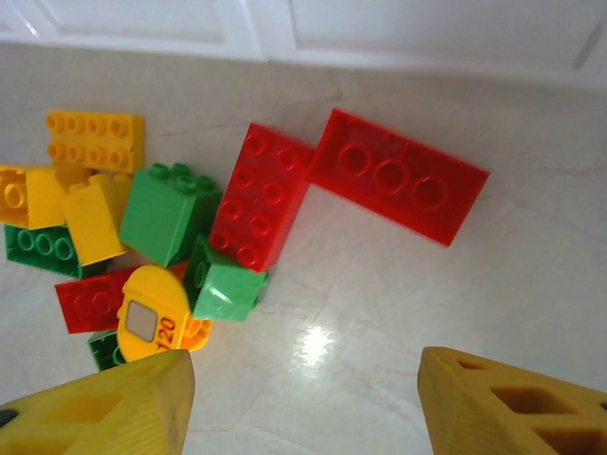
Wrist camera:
Which horizontal direction in the image must a gripper holding the green block at 174,204 go to deliver it to the studded red block at 405,180, right or left?

right

If this image were projected onto a thin translucent screen, which side of the green block at 174,204 would the studded red block at 405,180 seem to be on, left or right, to someone standing beside the projector?

right

